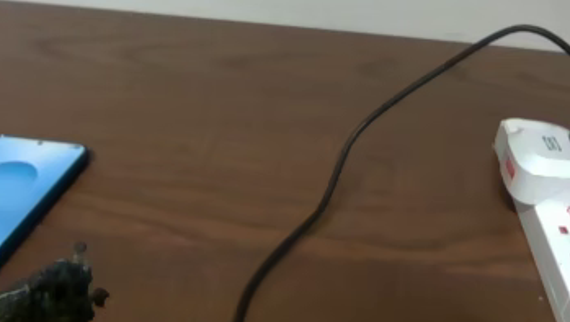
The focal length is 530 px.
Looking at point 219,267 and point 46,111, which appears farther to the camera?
point 46,111

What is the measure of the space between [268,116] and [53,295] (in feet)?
1.199

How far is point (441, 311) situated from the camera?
0.968 ft

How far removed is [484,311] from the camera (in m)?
0.295

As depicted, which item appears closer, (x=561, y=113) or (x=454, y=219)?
(x=454, y=219)

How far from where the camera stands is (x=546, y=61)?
0.556 metres

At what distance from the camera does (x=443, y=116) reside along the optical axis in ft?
1.504

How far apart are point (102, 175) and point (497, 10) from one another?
450 millimetres

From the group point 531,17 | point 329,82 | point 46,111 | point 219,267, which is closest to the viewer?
point 219,267

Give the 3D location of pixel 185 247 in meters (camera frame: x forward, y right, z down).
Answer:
(0.333, -0.059, 0.051)

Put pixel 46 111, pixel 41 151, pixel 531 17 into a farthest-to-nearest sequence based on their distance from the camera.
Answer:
1. pixel 531 17
2. pixel 46 111
3. pixel 41 151

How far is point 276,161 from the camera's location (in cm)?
40.3

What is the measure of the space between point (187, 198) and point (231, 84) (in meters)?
0.160

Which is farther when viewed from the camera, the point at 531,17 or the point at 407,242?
the point at 531,17

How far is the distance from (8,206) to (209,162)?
0.424 feet

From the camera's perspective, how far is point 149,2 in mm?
621

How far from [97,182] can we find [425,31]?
399 millimetres

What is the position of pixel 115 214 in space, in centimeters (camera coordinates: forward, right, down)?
(35.5, -10.7, 3.3)

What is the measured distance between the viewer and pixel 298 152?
0.411 metres

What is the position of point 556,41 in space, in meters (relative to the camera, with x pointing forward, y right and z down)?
(0.571, 0.312, -0.136)

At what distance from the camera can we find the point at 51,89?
1.579 feet

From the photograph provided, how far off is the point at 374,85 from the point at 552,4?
247 millimetres

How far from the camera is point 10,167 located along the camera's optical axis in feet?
1.233
